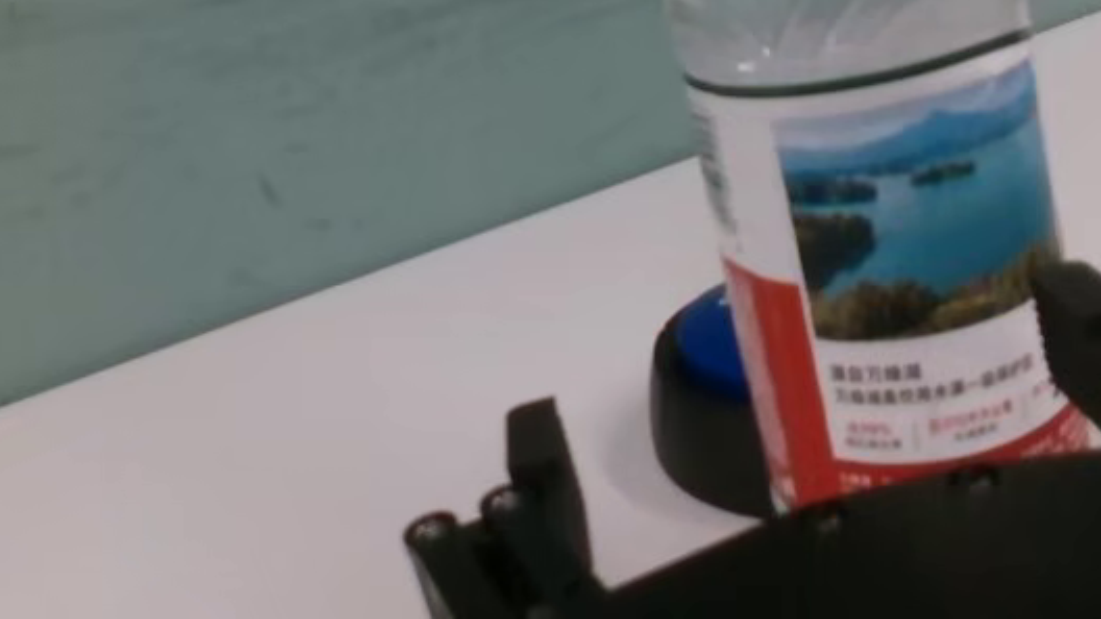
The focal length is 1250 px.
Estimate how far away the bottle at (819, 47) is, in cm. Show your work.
Physical span ≈ 5.7 cm
Edges: (686, 74), (1027, 6)
Span in pixels = √((1027 − 686)² + (74 − 6)²) = 348 px
Depth = focal length × physical span ÷ span in pixels = 1250 × 5.7 ÷ 348 = 20.5 cm
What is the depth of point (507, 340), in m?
0.44
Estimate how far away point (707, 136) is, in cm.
22.7
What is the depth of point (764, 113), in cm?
21.2
